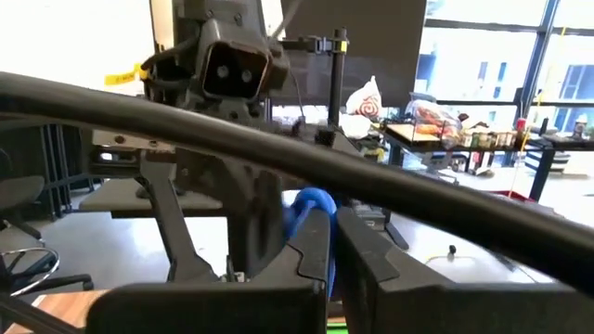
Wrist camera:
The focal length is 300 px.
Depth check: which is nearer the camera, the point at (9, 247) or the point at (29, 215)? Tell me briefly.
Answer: Should be the point at (9, 247).
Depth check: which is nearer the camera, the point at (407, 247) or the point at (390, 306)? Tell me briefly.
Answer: Should be the point at (390, 306).
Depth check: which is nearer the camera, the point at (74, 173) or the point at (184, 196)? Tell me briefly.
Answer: Should be the point at (184, 196).
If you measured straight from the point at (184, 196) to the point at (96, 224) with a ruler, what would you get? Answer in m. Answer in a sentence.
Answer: They're about 2.0 metres apart.
